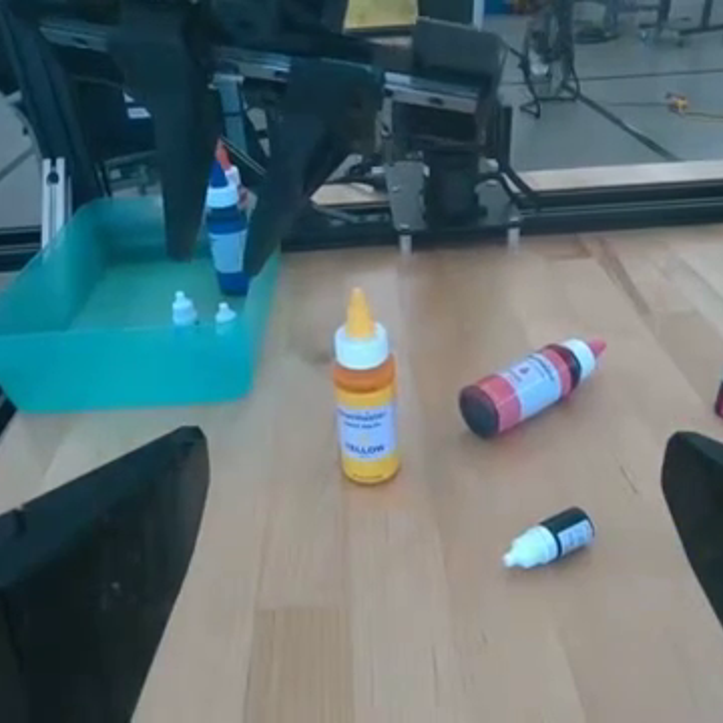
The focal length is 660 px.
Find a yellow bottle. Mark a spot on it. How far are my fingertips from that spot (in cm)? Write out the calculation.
Where the fingertips would meet: at (444, 471), depth ≈ 10.9 cm
Yellow bottle: at (366, 404), depth ≈ 34.8 cm
Forward = object depth − fingertip depth = 34.8 − 10.9 = 23.9 cm
Right of the fingertips ≈ -1.8 cm
Down from the fingertips ≈ 0.5 cm
Straight-line distance = √(forward² + right² + down²) = √(23.9² + (-1.8)² + 0.5²) = 24.0 cm
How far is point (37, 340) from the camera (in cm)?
41.3
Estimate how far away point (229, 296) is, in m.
0.578
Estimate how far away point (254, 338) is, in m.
0.459
